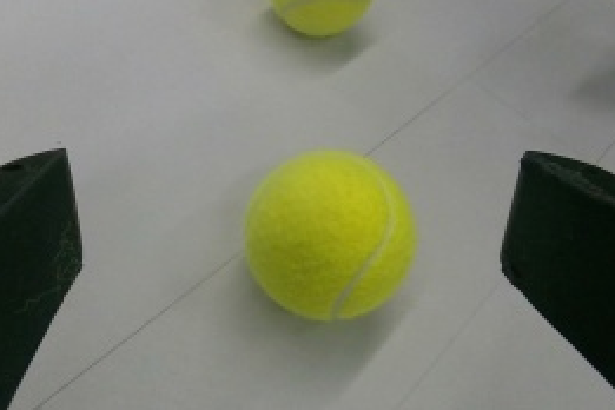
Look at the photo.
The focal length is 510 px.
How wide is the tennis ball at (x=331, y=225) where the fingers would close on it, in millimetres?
About 61 mm
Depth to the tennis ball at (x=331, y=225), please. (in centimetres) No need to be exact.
About 17 cm
